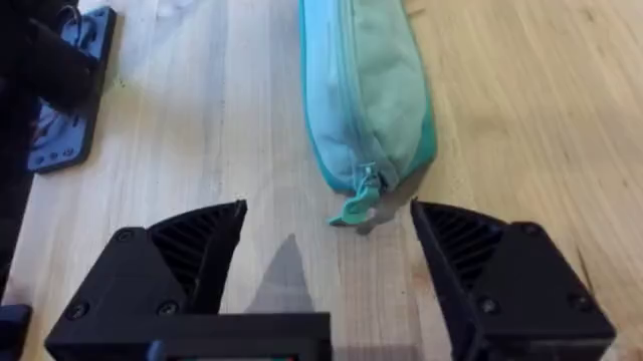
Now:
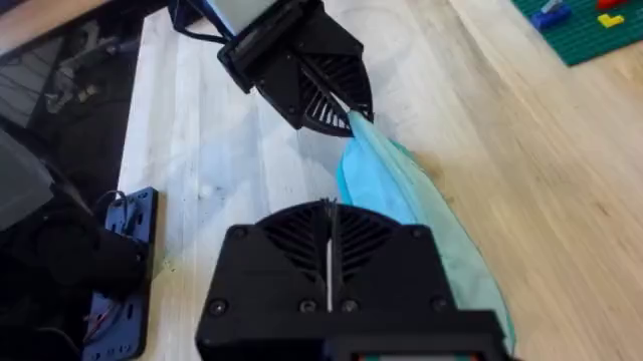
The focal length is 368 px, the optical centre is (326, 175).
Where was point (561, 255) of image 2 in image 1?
[529, 62]
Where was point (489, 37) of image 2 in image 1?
out of view
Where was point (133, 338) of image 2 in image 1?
[76, 144]
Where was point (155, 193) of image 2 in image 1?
[112, 13]
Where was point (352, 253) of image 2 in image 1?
on the gripper
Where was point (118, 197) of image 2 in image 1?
[74, 15]
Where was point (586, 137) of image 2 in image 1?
out of view
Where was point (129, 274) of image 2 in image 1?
[75, 82]
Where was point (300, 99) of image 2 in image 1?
out of view
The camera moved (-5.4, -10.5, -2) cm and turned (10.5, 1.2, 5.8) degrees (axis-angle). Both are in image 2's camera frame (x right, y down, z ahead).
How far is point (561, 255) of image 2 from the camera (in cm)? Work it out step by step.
In image 1: (529, 62)
Lens distortion: small
Corrected for the turn = (529, 62) rotated by (-10.5, -1.2, -5.8) degrees = (502, 115)
Parallax in y = 115 - 255 = -140 px
Pixels from centre = 115 - 175 = -60 px
Depth = (focal length * move down - pixels from centre * move ahead) / parallax = (368 * (-10.5) - (-60) * (-2)) / (-140) = (-3864 - 120) / (-140) = -3984 / (-140) = 28.5 cm
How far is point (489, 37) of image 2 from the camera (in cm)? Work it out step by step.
In image 1: out of view, so can't triangulate
Estimated depth ≈ 41.0 cm
